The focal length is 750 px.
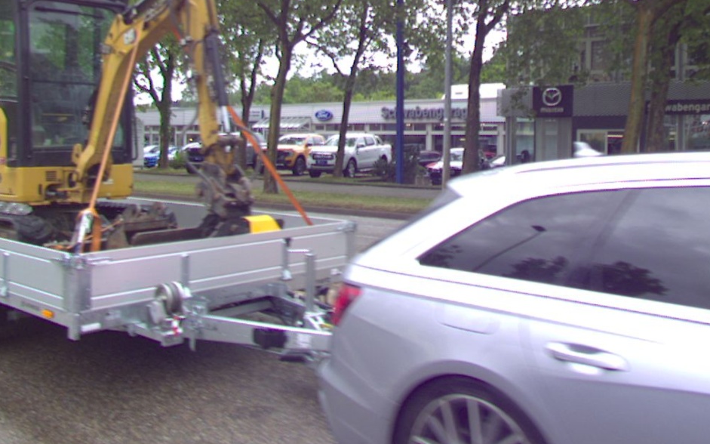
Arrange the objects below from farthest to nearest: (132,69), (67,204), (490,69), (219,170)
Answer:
(490,69) → (67,204) → (132,69) → (219,170)

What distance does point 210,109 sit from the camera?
4.96 metres

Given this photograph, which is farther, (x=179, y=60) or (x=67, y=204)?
(x=67, y=204)

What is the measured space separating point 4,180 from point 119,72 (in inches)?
53.9

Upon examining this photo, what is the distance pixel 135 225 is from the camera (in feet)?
22.2

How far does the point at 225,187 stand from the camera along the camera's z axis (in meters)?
4.77

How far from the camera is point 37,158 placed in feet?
20.2

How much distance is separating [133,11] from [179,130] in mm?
1407

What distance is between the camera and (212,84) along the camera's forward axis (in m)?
4.81

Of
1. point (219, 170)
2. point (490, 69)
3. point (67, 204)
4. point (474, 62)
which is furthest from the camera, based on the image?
point (490, 69)

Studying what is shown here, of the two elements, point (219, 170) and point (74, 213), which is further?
point (74, 213)

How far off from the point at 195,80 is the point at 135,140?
1.94 metres

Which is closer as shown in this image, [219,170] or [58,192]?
[219,170]

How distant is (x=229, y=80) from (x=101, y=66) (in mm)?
1465

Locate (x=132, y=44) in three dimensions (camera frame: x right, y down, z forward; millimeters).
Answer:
(-1621, -1260, 5503)

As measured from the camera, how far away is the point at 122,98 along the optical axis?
19.3 feet

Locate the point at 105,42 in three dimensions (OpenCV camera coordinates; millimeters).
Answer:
(-1827, -1280, 5540)

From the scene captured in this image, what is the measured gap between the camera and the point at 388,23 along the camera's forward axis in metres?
17.2

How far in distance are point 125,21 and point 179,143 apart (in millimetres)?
1538

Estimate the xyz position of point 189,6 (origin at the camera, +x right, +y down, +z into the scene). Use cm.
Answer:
(-111, -141, 502)

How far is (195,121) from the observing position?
16.1 feet

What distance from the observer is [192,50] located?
4.95m

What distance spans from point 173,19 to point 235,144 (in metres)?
0.93
